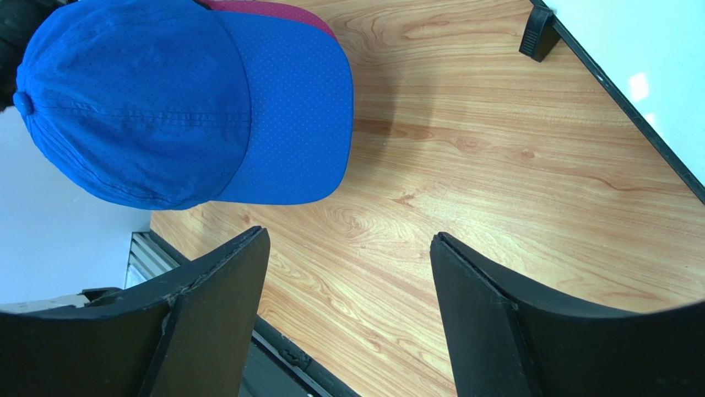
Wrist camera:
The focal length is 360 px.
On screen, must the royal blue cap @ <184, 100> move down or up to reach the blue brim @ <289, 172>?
Down.
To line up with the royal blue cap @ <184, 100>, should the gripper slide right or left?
Left.
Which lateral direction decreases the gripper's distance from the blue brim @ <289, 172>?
Left.
